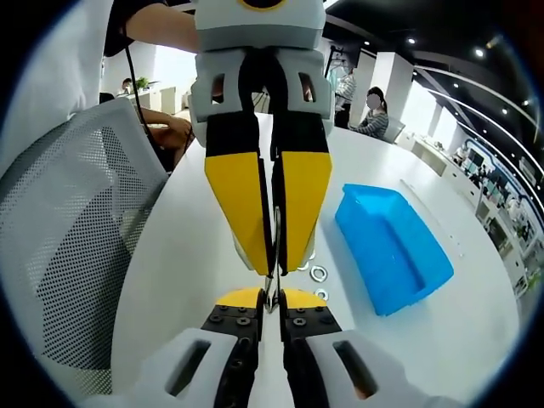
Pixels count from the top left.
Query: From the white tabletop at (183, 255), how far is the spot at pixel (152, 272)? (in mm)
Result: 38
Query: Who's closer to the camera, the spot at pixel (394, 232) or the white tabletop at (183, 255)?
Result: white tabletop at (183, 255)
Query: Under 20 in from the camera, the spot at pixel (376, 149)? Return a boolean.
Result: false
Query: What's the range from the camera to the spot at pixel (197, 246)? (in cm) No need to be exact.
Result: 17
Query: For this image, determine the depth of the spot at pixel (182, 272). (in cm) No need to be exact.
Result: 15
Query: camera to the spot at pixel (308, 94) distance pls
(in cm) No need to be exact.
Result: 8
